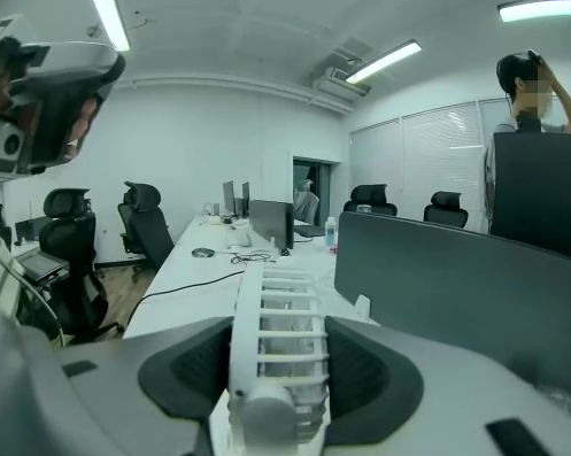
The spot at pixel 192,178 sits 2440 mm from the camera.
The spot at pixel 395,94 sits 2103 mm from the camera.
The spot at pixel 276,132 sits 2824 mm from the camera.
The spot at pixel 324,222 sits 3879 mm from the camera.
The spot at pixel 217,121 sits 2427 mm from the camera.
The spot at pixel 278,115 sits 2776 mm from the camera.
